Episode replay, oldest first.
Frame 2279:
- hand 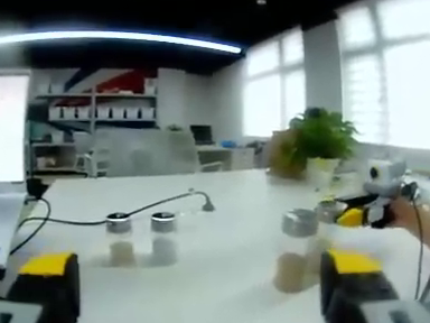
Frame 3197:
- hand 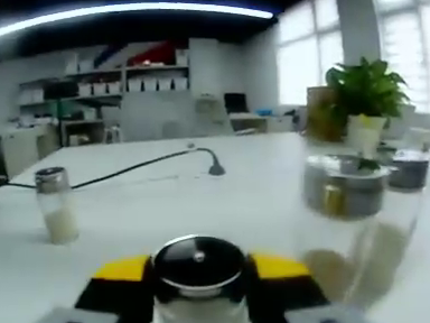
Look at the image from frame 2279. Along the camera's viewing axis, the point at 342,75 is 2.50 m out.
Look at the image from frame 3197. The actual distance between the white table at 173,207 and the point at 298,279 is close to 0.30 m.
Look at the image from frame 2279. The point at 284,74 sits 3.46 m from the camera.
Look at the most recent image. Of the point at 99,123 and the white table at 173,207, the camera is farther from the point at 99,123.
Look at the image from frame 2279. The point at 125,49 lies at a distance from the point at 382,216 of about 5.57 m.
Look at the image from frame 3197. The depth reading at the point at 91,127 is 4.59 m.
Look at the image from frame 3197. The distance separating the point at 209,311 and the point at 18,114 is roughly 5.87 m.
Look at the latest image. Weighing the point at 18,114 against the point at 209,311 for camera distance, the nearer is the point at 209,311.
